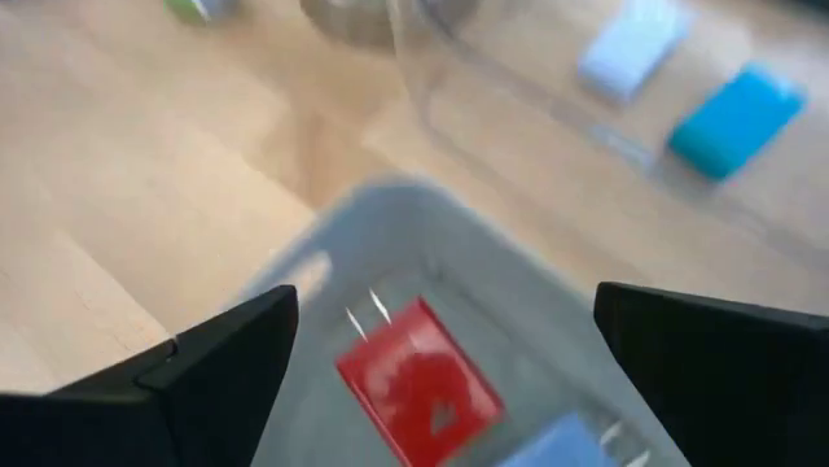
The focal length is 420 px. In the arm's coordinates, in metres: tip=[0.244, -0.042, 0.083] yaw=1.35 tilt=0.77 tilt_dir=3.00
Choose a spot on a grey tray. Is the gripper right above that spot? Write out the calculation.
Grey tray: pixel (387, 227)
Spot straight below the gripper: (451, 343)
Error right in the image ~ -0.024 m
Error up in the image ~ 0.044 m
Image right, in the arm's axes = (cos(yaw), sin(yaw)) = (cos(1.35), sin(1.35)) = (0.219, 0.976)
Image up, in the arm's axes = (-sin(yaw), cos(yaw)) = (-0.976, 0.219)
Move = error right * image right + error up * image up = -0.024 * (0.219, 0.976) + 0.044 * (-0.976, 0.219) = (-0.048, -0.014) m
Goal = tip + move = (0.244, -0.042) + (-0.048, -0.014) = (0.196, -0.056) m
Distance to move = sqrt((-0.048)**2 + (-0.014)**2) = 0.050 m
Lined up (within 0.02 m)? 0.050 >= 0.02, so no
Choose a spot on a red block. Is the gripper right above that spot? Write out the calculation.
Red block: pixel (417, 380)
Spot straight below the gripper: (451, 343)
Error right in the image ~ -0.013 m
Error up in the image ~ -0.014 m
Image right, in the arm's axes = (cos(yaw), sin(yaw)) = (cos(1.35), sin(1.35)) = (0.219, 0.976)
Image up, in the arm's axes = (-sin(yaw), cos(yaw)) = (-0.976, 0.219)
Move = error right * image right + error up * image up = -0.013 * (0.219, 0.976) + (-0.014) * (-0.976, 0.219) = (0.011, -0.016) m
Goal = tip + move = (0.244, -0.042) + (0.011, -0.016) = (0.255, -0.058) m
Distance to move = sqrt(0.011**2 + (-0.016)**2) = 0.019 m
Lined up (within 0.02 m)? 0.019 < 0.02, so yes
